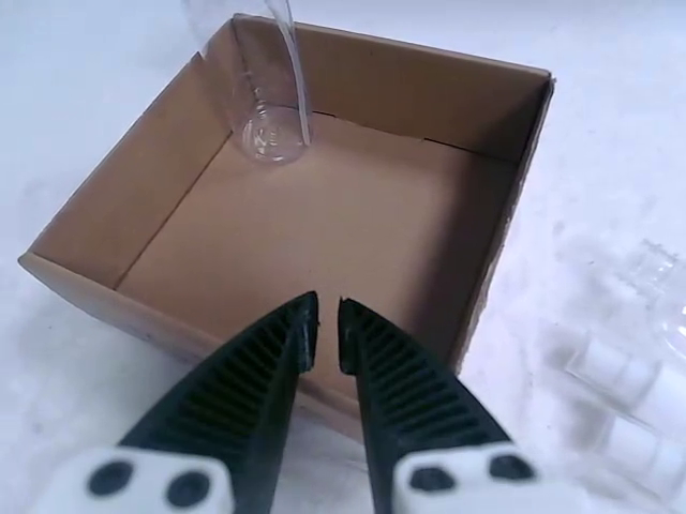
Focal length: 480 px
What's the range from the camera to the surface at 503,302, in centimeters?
Somewhere near 21.4 centimeters.
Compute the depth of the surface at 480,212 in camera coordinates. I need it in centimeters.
It's 23.9 centimeters away.
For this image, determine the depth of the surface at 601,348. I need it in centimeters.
About 19.2 centimeters.
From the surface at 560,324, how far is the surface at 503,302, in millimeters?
It comes to 24 millimeters.
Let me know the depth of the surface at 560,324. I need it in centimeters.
It's 20.5 centimeters away.
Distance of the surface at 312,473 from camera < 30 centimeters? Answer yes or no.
yes
